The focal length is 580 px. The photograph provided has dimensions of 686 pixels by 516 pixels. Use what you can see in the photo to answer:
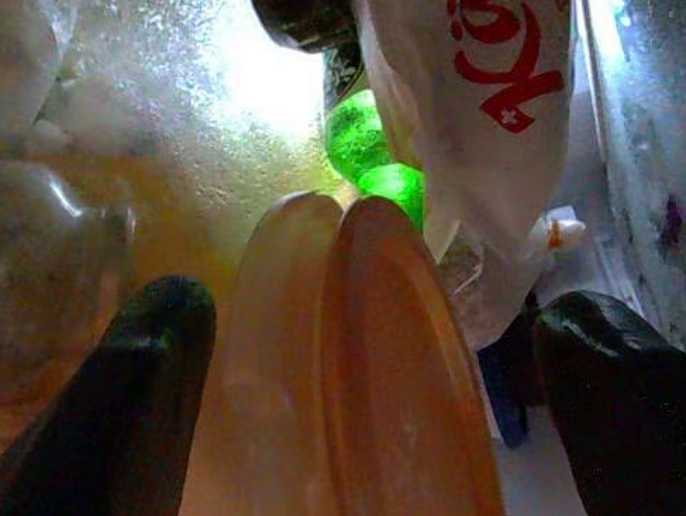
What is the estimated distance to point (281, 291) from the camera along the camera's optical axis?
0.111 metres

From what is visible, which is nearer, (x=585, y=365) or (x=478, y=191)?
(x=585, y=365)

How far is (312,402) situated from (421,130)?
163 millimetres

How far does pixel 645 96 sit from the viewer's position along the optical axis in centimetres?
32.6

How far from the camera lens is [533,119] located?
25.7 cm

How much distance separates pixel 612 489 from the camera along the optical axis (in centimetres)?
7.7

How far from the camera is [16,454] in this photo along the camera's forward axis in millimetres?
60

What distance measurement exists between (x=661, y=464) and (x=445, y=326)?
137 millimetres

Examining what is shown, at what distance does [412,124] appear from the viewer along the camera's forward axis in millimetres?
240

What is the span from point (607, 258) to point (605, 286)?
33mm

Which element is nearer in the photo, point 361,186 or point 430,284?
point 430,284

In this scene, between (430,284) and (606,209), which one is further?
(606,209)

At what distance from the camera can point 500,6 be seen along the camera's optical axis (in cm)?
24.8

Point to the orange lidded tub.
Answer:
[373, 429]

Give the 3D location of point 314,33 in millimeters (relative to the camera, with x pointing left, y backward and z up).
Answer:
(14, -292, 112)

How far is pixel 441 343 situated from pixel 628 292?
41.5cm

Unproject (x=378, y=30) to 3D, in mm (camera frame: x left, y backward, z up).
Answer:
(-13, -217, 84)

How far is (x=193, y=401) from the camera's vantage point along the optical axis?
0.295 ft
